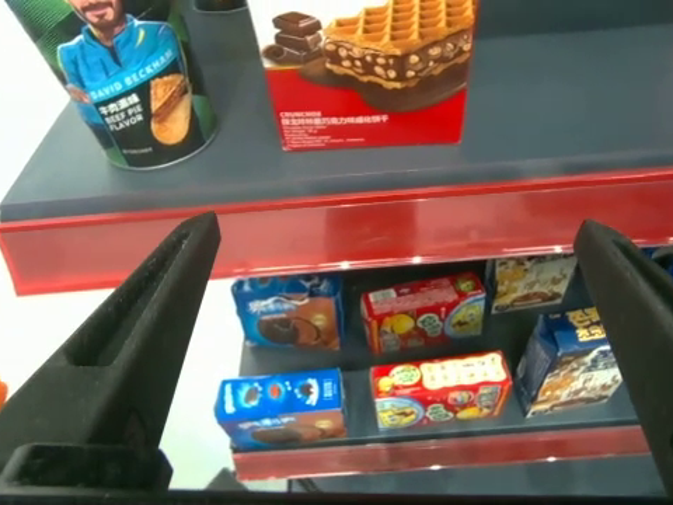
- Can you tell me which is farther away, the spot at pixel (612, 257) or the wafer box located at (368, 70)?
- the wafer box located at (368, 70)
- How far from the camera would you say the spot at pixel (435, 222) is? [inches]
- about 9.1 in
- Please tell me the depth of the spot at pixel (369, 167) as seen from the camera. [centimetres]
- about 23.5 cm
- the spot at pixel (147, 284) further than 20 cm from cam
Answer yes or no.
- no
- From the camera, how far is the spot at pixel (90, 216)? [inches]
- about 9.5 in
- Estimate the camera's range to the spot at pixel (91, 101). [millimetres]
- about 224 mm
